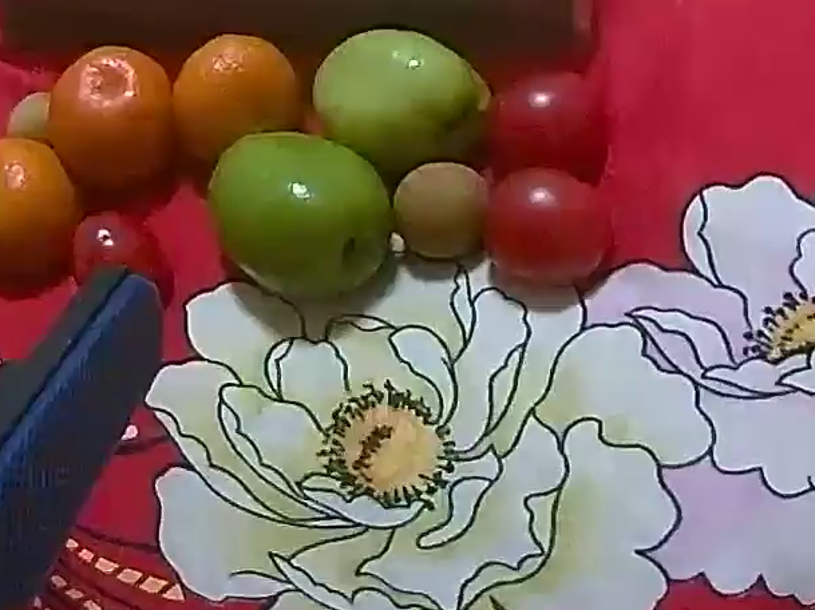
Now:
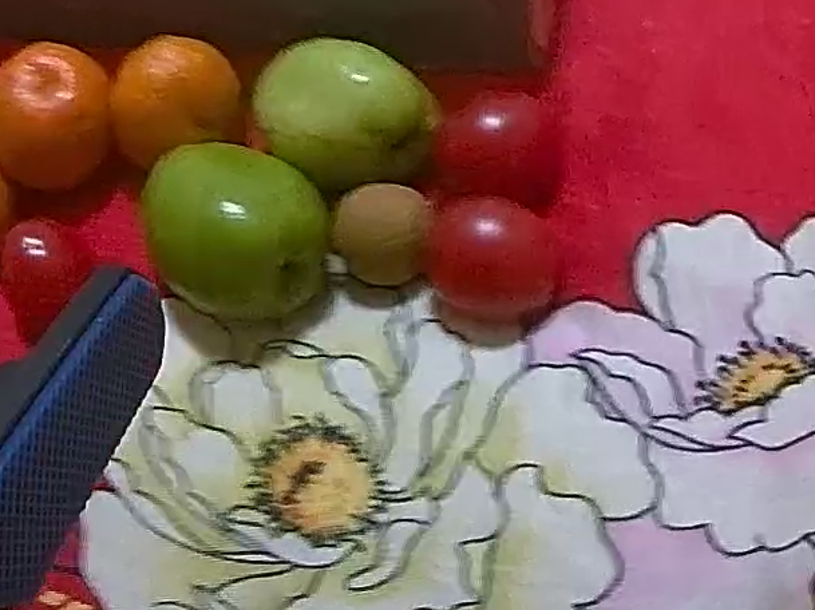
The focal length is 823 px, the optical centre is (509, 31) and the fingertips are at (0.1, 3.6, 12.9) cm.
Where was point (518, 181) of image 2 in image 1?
[567, 154]
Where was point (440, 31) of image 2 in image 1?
[486, 17]
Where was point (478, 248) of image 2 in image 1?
[532, 217]
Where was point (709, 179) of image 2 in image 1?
[748, 145]
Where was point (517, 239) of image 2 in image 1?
[569, 208]
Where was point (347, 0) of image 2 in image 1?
out of view
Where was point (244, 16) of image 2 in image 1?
[297, 13]
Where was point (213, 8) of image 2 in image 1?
[266, 7]
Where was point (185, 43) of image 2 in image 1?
[242, 40]
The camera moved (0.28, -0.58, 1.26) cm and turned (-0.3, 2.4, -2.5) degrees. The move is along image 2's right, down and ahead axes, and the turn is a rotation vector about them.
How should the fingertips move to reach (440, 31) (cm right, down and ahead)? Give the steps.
In image 1: (486, 17)
Lens distortion: small
Corrected for the turn = (486, 17) rotated by (0.3, -2.4, 2.5) degrees = (452, 11)
Disparity in y = 11 − 31 = -20 px
Pixels from centre = 11 − 31 = -20 px
Depth = (focal length × move down − pixels from centre × move ahead) / disparity = (823 × (-0.58) − (-20) × 1.26) / (-20) = (-477.34 − (-25.2)) / (-20) = -452.14 / (-20) = 22.6 cm
Right of the camera = (x − centre x) × depth / focal length = (440 − 509) × 22.6 / 823 = -1.9 cm
Down from the camera = (y − centre y) × depth / focal length = (31 − 31) × 22.6 / 823 = 0.0 cm
Offset = (right, down, depth) − fingertips = (-1.9, 0.0, 22.6) − (0.1, 3.6, 12.9) = (-2.0, -3.6, 9.7) cm
Between the fingers? no
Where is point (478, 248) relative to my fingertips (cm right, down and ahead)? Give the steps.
In image 1: (532, 217)
Lens distortion: too large to triangulate
Depth ≈ 18.0 cm
Right of the camera ≈ -0.7 cm
Down from the camera ≈ 4.9 cm
Offset = (right, down, depth) − fingertips = (-0.7, 4.9, 18.0) − (0.1, 3.6, 12.9) = (-0.8, 1.3, 5.1) cm
Between the fingers? no
